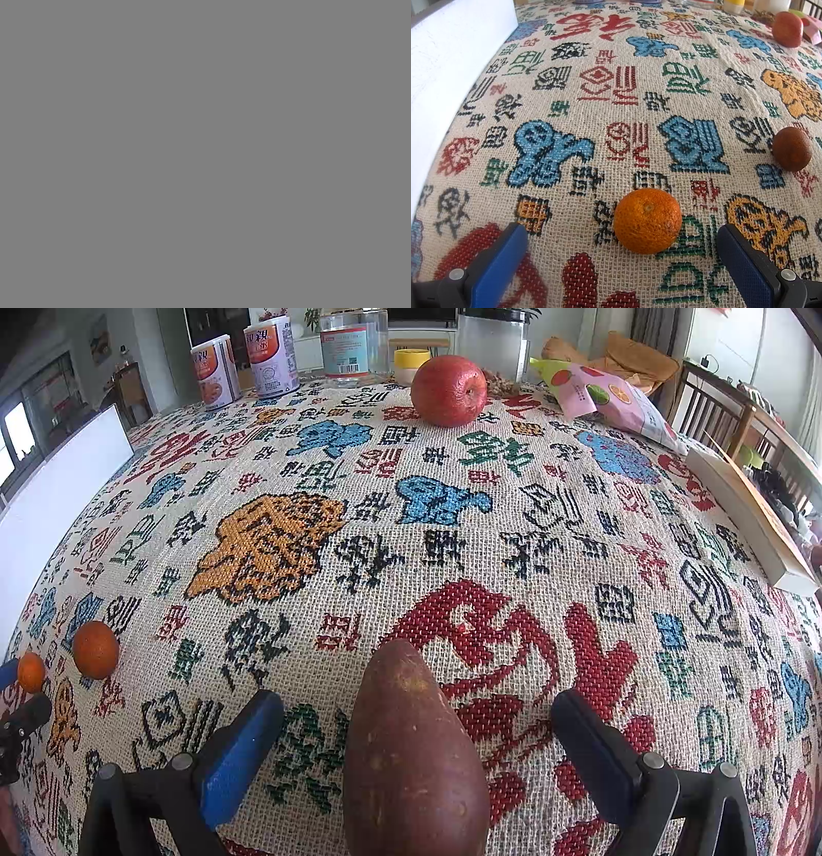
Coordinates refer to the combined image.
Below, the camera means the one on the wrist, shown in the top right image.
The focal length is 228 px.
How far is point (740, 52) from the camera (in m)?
0.243
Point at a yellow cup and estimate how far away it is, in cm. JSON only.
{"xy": [734, 1], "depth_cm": 34.8}
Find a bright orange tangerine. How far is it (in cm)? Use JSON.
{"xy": [648, 222], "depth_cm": 9.3}
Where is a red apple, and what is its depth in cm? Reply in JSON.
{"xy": [787, 28], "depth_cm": 25.3}
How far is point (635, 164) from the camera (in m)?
0.140
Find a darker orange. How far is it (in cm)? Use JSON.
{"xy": [791, 147], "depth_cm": 12.0}
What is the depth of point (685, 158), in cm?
14.2
